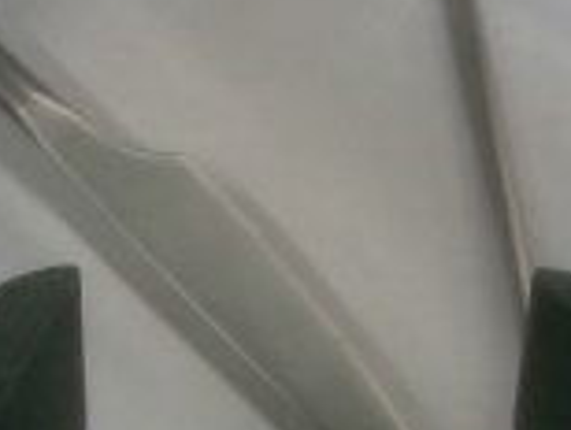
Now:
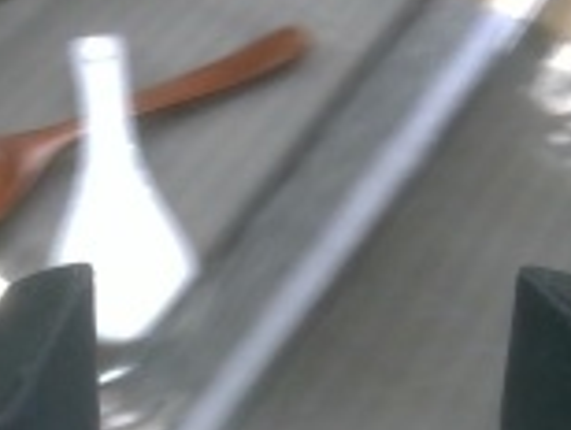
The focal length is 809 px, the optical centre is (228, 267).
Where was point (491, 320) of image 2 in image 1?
out of view
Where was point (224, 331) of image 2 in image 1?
out of view
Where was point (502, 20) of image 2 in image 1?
out of view
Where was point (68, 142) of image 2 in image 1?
out of view
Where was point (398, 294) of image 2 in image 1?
out of view
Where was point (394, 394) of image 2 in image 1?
out of view
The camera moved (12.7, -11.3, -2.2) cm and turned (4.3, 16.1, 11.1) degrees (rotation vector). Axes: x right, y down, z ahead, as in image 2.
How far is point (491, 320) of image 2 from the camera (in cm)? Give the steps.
Match in image 1: out of view, so can't triangulate
Depth ~ 26.3 cm
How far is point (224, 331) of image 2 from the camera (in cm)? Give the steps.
Match in image 1: out of view, so can't triangulate
Depth ~ 23.0 cm
